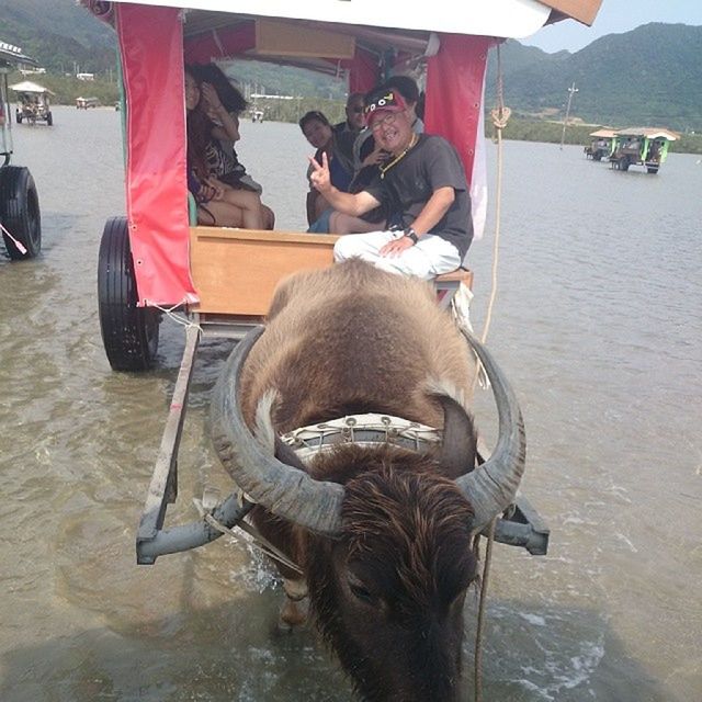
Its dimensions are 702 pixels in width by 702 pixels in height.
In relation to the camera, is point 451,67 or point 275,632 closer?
point 275,632

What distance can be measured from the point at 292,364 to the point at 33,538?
200 cm

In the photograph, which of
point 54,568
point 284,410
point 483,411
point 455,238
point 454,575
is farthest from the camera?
point 483,411

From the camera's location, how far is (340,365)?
320 centimetres

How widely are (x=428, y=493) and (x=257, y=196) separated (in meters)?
4.54

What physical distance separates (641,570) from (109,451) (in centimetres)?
367

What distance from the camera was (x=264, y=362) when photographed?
3.63 metres

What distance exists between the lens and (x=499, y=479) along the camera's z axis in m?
2.43

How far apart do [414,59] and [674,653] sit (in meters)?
5.40

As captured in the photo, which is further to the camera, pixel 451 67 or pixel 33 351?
pixel 33 351

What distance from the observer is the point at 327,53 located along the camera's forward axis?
5938 mm

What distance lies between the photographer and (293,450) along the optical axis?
100 inches

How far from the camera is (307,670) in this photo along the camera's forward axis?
3338 millimetres

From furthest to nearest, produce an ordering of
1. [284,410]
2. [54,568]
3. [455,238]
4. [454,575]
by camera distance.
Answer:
[455,238] > [54,568] > [284,410] > [454,575]

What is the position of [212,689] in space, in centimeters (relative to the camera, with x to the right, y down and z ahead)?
(-62, 152, 317)

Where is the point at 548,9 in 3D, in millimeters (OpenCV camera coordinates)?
(1202, -2075, 4297)

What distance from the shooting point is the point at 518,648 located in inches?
142

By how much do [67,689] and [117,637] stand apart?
1.15ft

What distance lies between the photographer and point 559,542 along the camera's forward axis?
4.59 meters

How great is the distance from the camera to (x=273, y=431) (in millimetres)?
2482

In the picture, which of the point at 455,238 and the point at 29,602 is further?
the point at 455,238

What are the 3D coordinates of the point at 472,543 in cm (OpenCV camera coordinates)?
(42, 67, 247)

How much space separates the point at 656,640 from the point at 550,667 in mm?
679
